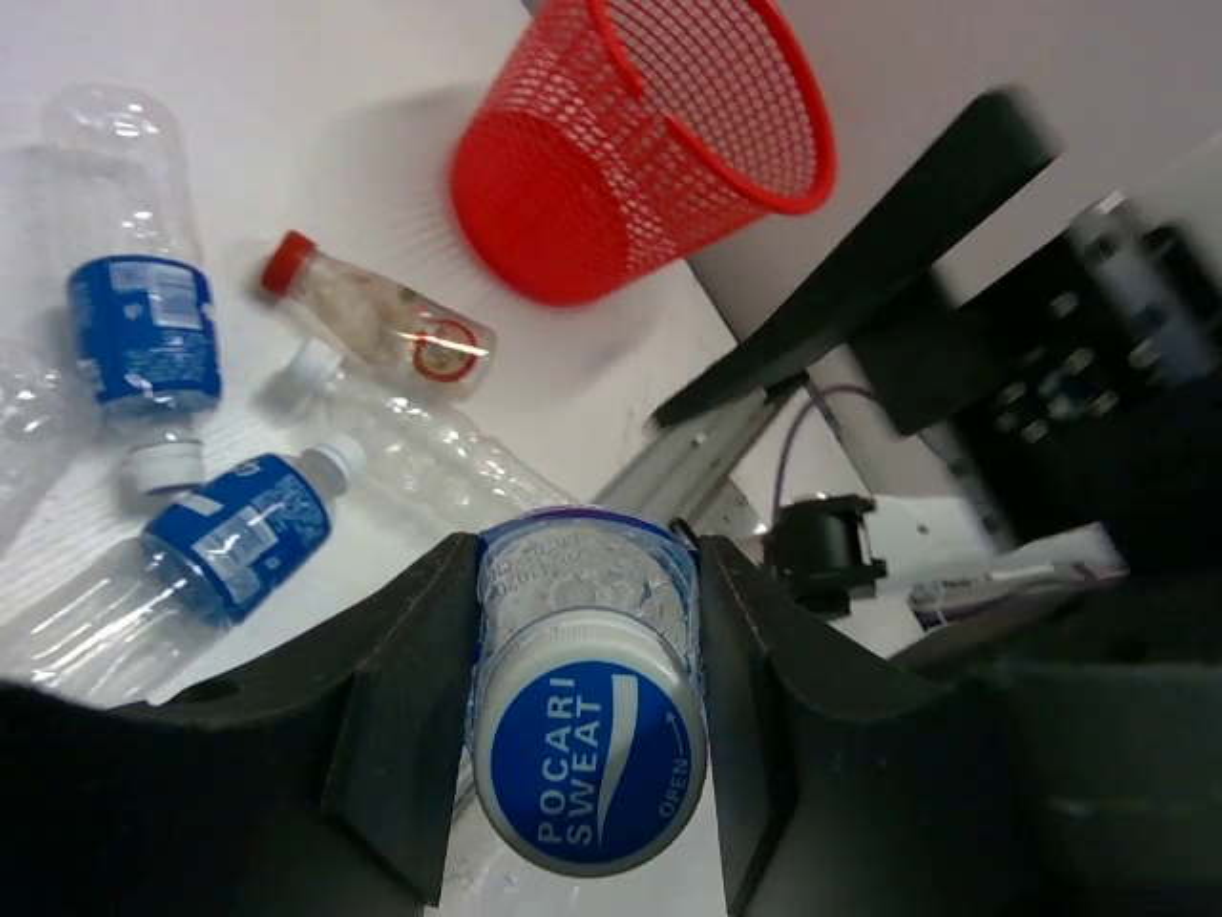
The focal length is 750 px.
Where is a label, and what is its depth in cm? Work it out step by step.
Position in the image: (252, 524)
Endpoints: (199, 568), (299, 474)
Size in pixels = √((299 - 199)² + (568 - 474)²) = 137 px
Physical size ≈ 6.6 cm
Depth = focal length · physical size / size in pixels = 750 · 6.6 / 137 = 36.1 cm
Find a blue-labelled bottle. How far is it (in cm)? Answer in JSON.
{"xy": [121, 201], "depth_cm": 41.9}
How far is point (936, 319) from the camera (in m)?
0.228
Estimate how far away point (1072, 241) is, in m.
0.195
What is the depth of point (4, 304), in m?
0.368
